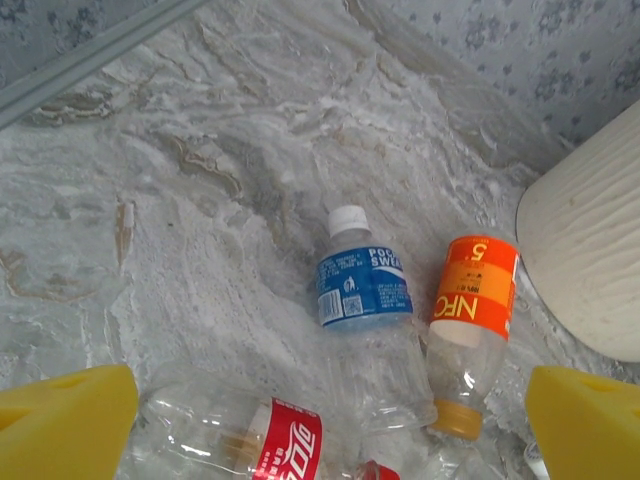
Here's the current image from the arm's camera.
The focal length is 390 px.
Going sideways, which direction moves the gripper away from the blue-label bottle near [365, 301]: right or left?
left

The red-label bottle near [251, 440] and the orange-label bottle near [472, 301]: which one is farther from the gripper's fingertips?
orange-label bottle

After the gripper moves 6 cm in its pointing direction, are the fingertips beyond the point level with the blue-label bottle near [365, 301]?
no

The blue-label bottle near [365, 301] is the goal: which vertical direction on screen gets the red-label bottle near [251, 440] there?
up

